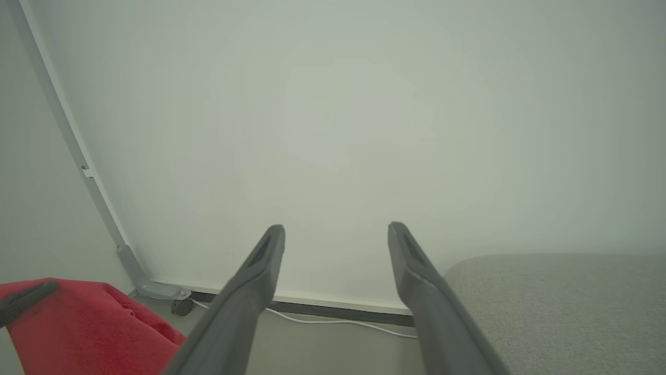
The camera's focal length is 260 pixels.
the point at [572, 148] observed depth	45.3 cm
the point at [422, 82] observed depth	46.7 cm
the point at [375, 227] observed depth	62.9 cm
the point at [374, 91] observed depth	49.4 cm
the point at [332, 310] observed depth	78.2 cm
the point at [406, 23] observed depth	43.3 cm
